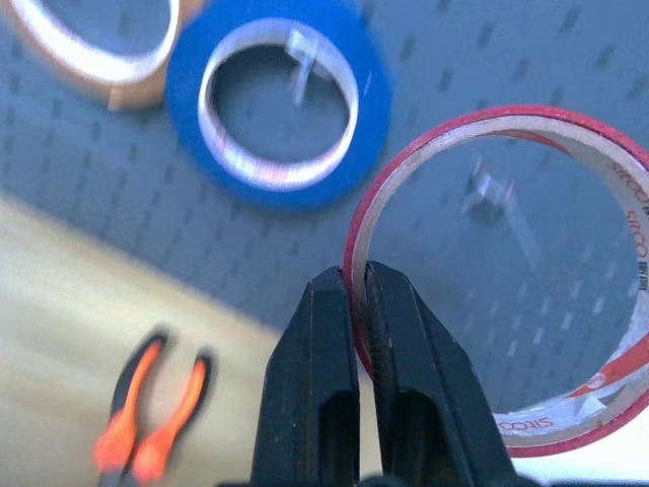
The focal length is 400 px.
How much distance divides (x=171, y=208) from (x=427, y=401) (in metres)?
0.232

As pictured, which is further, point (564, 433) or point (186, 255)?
point (186, 255)

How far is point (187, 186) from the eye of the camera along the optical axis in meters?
0.242

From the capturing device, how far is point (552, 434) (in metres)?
0.092

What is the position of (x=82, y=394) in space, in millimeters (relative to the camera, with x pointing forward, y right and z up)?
(265, -158, -101)

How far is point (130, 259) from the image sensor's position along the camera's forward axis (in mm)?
300

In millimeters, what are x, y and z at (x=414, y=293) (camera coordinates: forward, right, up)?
(82, 19, -10)

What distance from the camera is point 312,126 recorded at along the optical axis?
211 millimetres

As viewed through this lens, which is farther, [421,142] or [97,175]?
[97,175]

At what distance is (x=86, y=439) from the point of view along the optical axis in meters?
0.253

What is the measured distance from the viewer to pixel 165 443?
0.850 ft

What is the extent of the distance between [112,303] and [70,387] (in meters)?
0.062

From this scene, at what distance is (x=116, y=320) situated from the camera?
296mm

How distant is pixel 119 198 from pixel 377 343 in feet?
0.787

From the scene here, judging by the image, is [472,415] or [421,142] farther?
[421,142]

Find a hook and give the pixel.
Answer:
(497,199)

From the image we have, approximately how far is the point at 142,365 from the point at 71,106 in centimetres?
17.1

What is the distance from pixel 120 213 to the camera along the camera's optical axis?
0.272 metres
